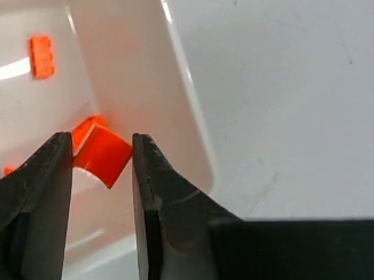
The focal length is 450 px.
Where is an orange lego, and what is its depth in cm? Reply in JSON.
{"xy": [101, 156], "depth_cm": 15.0}
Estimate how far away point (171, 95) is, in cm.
21.3
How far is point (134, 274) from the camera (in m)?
0.284
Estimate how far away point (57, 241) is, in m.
0.115
